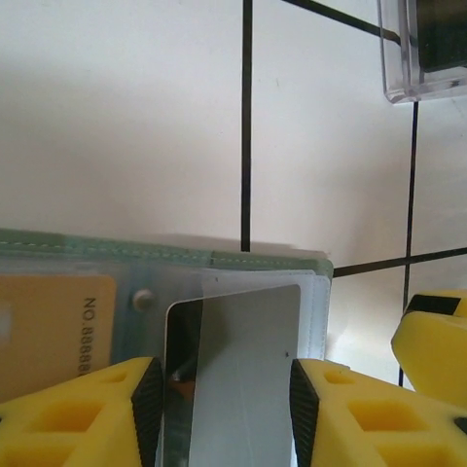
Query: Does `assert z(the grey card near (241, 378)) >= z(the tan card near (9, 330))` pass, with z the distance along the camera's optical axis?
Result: yes
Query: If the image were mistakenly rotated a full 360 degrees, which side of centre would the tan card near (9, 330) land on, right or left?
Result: left
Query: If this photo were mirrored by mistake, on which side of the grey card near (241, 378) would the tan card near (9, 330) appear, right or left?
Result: right
